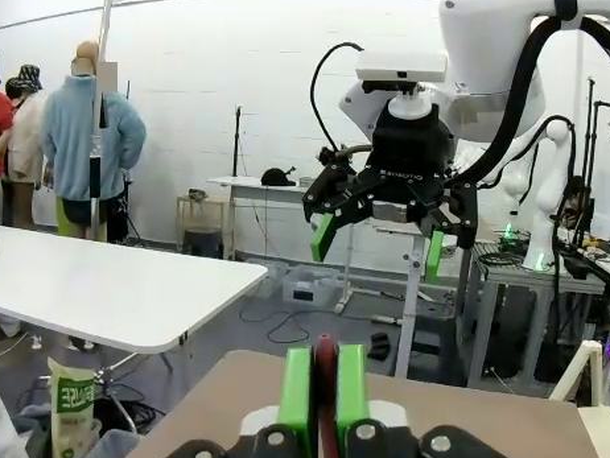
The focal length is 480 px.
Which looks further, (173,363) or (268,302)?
(268,302)

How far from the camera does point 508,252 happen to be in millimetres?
2384

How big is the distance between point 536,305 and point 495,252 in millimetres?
416

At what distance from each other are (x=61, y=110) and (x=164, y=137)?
2.201m

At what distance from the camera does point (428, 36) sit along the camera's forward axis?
3.764 meters

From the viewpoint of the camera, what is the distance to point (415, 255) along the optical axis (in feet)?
7.316

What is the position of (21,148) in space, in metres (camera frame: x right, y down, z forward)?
(-1.907, -0.556, 2.814)

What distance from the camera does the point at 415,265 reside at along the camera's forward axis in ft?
7.302

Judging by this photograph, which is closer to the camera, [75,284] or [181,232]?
[75,284]

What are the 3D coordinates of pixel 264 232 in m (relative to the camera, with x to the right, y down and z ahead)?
(-0.354, 0.034, 4.199)

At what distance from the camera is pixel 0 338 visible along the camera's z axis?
257.6cm

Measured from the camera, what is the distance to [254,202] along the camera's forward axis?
418.8 centimetres

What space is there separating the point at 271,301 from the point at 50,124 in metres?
2.099

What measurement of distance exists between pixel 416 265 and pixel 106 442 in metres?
1.570

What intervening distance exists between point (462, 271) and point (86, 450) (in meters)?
2.416

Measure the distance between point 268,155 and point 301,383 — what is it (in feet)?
13.867

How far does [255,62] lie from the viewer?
4.177 metres

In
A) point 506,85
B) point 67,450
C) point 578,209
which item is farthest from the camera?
point 578,209

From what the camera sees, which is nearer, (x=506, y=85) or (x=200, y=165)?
(x=506, y=85)

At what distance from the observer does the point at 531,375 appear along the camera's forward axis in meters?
2.062

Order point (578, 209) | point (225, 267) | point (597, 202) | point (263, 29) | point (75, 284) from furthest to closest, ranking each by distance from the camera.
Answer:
point (263, 29), point (578, 209), point (597, 202), point (225, 267), point (75, 284)

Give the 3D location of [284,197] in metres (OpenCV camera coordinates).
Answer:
(-0.168, -0.259, 3.904)

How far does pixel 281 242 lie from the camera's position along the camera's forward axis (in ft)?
13.695
